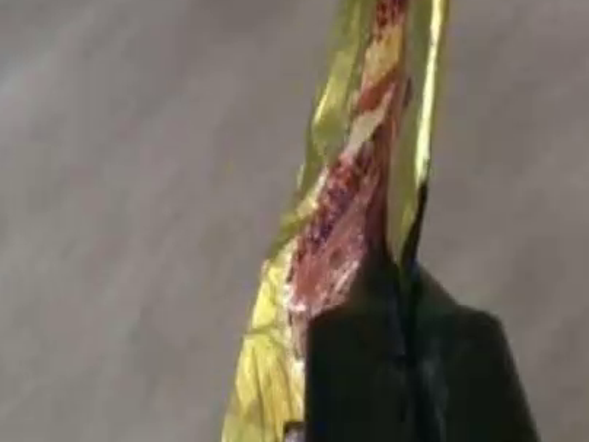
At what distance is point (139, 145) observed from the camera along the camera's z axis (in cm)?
37.6

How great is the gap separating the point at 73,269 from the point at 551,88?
0.718 feet

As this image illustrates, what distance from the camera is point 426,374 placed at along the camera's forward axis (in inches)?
4.41

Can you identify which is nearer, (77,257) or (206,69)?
(77,257)

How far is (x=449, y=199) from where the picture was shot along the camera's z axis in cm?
28.0

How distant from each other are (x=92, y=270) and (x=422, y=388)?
23.9 centimetres

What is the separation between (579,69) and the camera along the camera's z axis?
1.003ft

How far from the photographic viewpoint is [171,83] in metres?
0.406

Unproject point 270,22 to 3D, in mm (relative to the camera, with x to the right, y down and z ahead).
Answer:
(-13, -85, 418)

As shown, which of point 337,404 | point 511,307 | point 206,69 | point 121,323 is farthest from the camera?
point 206,69

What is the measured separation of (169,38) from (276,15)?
6.9 centimetres

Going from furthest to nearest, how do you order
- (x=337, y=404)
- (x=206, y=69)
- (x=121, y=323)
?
(x=206, y=69) > (x=121, y=323) > (x=337, y=404)

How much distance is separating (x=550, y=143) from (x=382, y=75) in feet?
0.508

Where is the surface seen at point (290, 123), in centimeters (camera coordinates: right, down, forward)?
(-0.1, -3.5, 34.6)

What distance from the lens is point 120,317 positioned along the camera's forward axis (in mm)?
296

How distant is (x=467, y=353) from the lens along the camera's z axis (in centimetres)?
11.5

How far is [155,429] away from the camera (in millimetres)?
252

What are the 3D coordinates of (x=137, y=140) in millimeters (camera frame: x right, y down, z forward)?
(-81, -31, 378)

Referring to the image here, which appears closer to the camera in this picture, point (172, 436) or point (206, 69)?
point (172, 436)

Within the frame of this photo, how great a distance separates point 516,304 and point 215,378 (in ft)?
0.355

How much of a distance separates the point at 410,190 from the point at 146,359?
6.55 inches

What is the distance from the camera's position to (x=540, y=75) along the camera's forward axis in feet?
1.021
